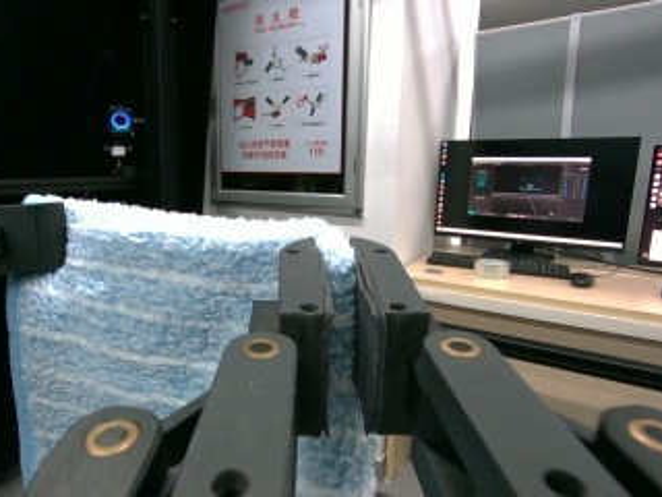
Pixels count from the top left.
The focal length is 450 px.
> Say which is more distant from the camera: point x=224, y=160 or point x=334, y=75. Tell me briefly.
Point x=224, y=160 is farther.
> Is point x=212, y=255 nearer than 0.2 m to the camera or not?
yes
> How much distance separates the camera from point x=615, y=261? Tell me briefly.
The depth is 1.59 m.
> Estimate the camera's range to point x=255, y=189. Tell me briefly.
Looks like 1.61 m.
> What's nearer the camera in this picture, point x=512, y=106 or point x=218, y=319? Tell me briefly.
Point x=218, y=319 sits closer.
> Next, the distance between point x=255, y=189 and point x=615, y=261. Tell me briefly.
Roughly 1.25 m.
